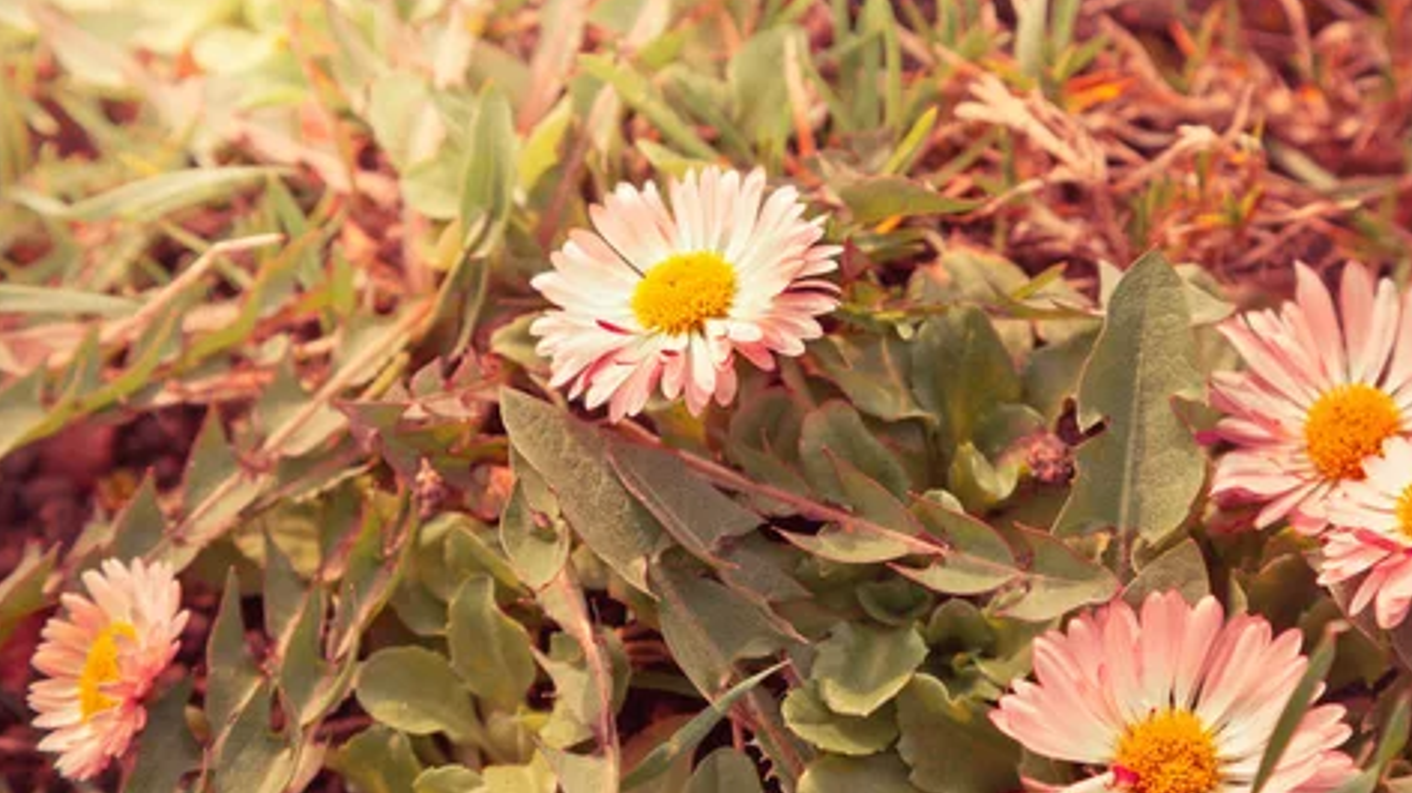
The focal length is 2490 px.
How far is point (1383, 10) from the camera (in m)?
0.289
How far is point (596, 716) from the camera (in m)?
0.219
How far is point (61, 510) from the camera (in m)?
0.269
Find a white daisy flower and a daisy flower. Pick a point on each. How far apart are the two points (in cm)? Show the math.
White daisy flower: at (683, 291), depth ≈ 22.0 cm
Daisy flower: at (1162, 755), depth ≈ 20.4 cm
Gap across the image ≈ 5.6 cm
Depth gap = 22.0 - 20.4 = 1.6 cm
Distance = √(gap across the image² + depth gap²) = √(5.6² + 1.6²) = 5.8 cm
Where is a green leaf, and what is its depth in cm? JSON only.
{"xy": [1138, 411], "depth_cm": 22.3}
